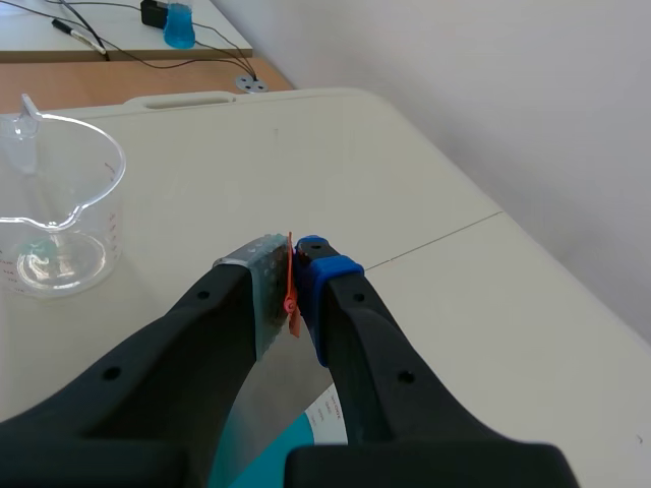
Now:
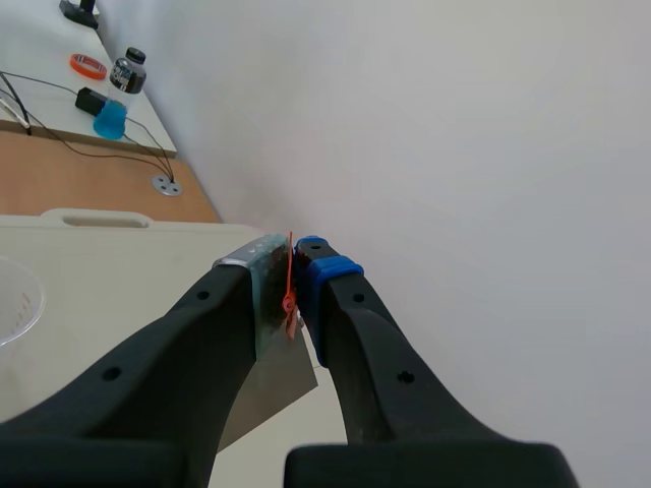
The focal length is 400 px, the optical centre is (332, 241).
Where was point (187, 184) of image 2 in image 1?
[271, 80]
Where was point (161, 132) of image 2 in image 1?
[232, 32]
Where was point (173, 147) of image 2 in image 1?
[248, 45]
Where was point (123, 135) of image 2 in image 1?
[195, 42]
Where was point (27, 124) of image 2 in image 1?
[103, 49]
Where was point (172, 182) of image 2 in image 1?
[255, 80]
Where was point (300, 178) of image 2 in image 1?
[396, 26]
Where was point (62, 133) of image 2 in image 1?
[137, 52]
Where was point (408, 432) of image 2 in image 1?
on the gripper
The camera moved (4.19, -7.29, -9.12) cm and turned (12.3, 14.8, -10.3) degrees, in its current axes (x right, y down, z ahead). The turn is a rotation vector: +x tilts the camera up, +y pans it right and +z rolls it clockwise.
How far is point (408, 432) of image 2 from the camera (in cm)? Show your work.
In image 1: it moves with the camera, so can't triangulate
Depth by eye ≈ 5.5 cm
